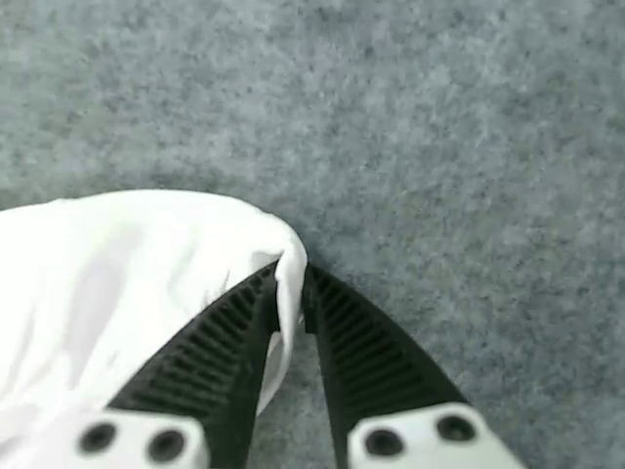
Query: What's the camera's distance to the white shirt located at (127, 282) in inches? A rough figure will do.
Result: About 5 inches
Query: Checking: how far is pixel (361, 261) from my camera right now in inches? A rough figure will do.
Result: About 5 inches
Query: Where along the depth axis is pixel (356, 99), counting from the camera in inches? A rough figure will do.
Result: About 5 inches
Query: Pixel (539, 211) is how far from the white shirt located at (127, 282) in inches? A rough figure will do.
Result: About 5 inches
